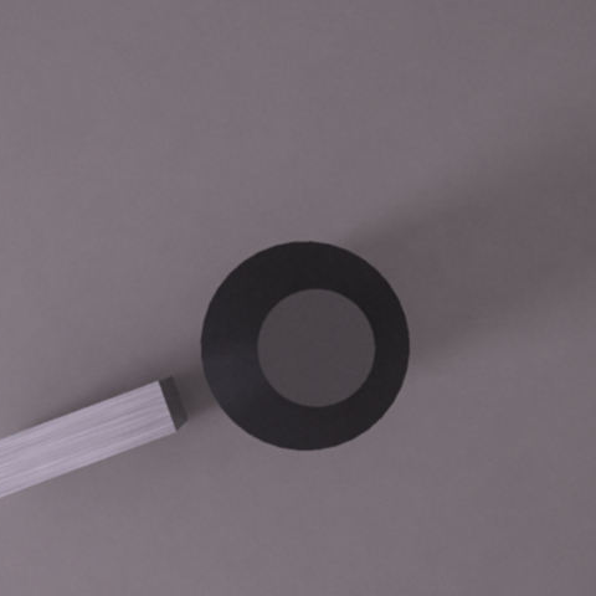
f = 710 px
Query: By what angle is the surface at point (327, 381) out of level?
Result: 0°
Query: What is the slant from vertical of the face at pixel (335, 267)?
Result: 31°
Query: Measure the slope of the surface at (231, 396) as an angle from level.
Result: 59°
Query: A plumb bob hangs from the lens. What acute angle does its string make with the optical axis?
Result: 4°
